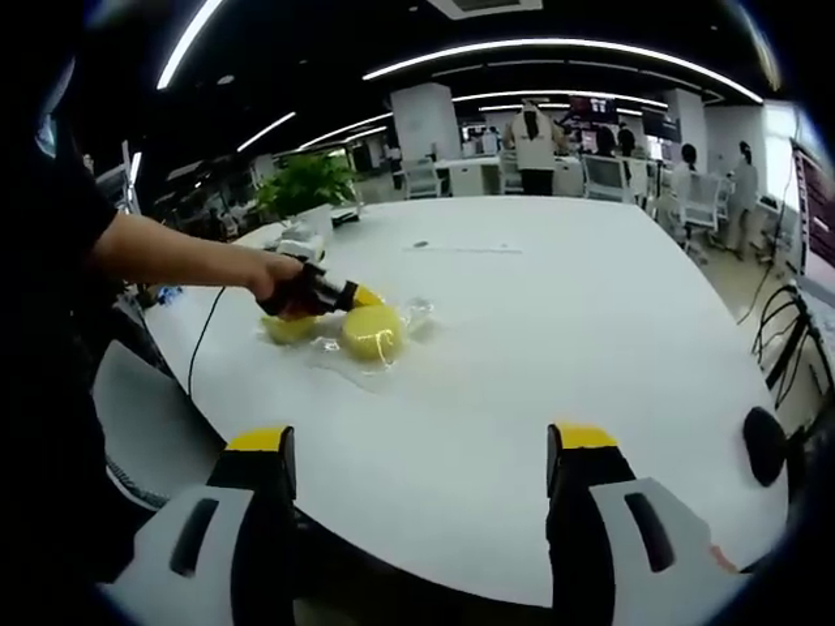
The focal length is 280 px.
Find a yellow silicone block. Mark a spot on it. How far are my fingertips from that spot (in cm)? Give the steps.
Where the fingertips would meet: pixel (442, 421), depth ≈ 12.8 cm
Yellow silicone block: pixel (372, 329), depth ≈ 34.5 cm
Ahead = object depth − fingertip depth = 34.5 − 12.8 = 21.7 cm
Right of the fingertips ≈ -7.1 cm
Down from the fingertips ≈ -2.9 cm
Straight-line distance = √(ahead² + right² + down²) = √(21.7² + (-7.1)² + (-2.9)²) = 23.0 cm
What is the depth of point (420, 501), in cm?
18.6
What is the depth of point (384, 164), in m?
5.001
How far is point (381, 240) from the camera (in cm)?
77.6
